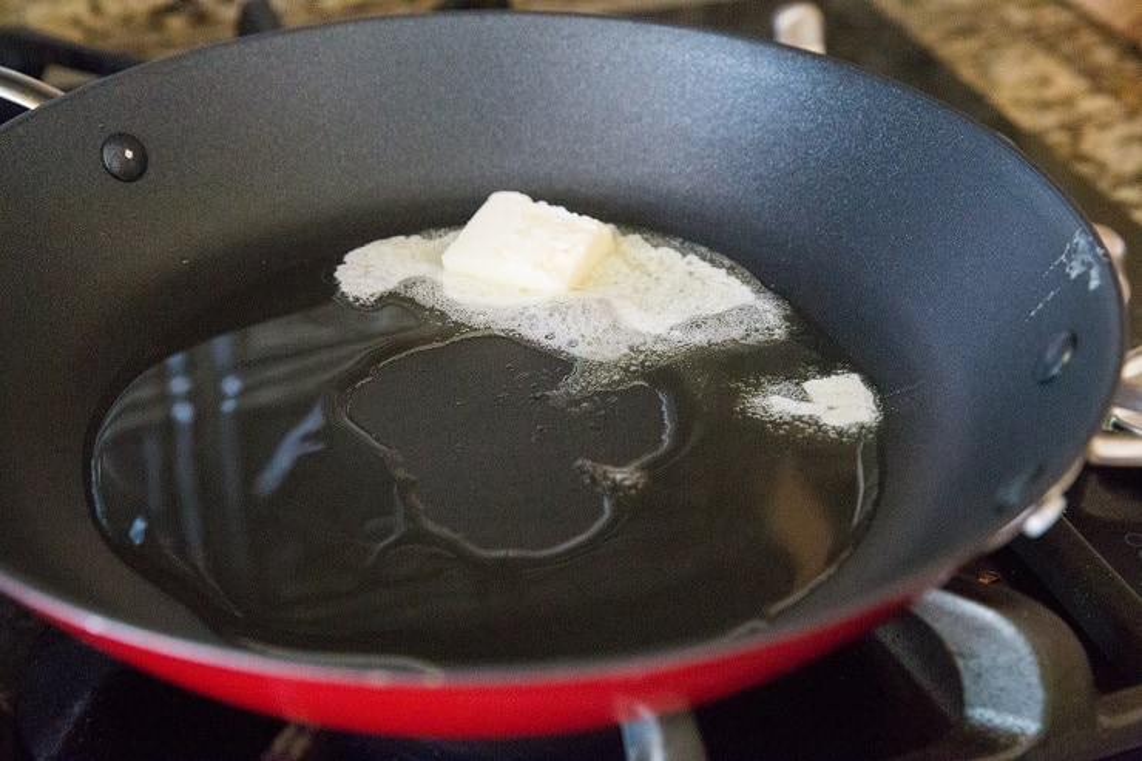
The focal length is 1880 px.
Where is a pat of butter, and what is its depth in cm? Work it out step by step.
Position in the image: (528, 244)
Opposite edges: (451, 244), (613, 246)
Apparent size = sqrt((613 - 451)^2 + (246 - 244)^2) = 162 px
Real size ≈ 4.2 cm
Depth = focal length * real size / apparent size = 1880 * 4.2 / 162 = 48.7 cm
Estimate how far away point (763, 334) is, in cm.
47.6
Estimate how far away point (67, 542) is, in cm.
41.2
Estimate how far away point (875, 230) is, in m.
0.489
